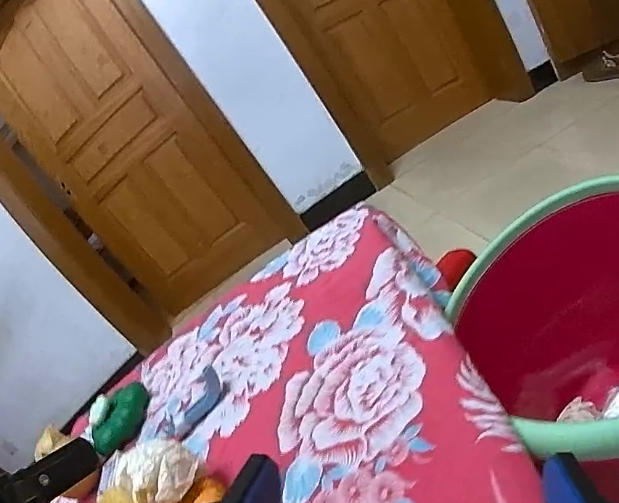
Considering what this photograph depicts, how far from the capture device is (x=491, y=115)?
205.0 centimetres

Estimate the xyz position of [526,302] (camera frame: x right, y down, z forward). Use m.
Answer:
(0.197, 0.042, 0.371)

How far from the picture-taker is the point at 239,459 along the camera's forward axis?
292mm

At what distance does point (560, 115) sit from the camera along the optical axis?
165.4 cm

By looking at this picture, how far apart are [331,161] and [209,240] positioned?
0.72 metres

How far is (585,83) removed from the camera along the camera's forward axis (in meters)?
1.80

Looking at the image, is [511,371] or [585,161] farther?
[585,161]

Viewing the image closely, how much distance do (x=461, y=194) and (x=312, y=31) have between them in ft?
3.47

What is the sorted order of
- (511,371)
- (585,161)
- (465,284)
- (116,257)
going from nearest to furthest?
(465,284)
(511,371)
(585,161)
(116,257)

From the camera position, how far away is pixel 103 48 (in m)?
1.76

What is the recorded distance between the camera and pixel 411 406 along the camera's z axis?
0.24 metres

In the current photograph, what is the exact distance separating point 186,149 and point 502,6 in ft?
5.35

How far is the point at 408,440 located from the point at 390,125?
2.11m

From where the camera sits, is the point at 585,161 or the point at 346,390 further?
the point at 585,161

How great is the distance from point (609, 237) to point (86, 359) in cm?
220.2

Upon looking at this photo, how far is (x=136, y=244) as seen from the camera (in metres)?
2.19

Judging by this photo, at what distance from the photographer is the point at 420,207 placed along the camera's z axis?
166.5 cm

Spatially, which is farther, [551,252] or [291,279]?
[291,279]

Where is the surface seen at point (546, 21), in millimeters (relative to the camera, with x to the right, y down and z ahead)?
(1097, -1260, 1846)

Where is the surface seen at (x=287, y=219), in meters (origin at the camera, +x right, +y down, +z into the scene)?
(-0.099, -0.143, 1.993)

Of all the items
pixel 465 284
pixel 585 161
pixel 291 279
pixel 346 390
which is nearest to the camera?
pixel 346 390

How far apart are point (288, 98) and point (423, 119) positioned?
76.4 centimetres

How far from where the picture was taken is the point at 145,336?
202.3 centimetres
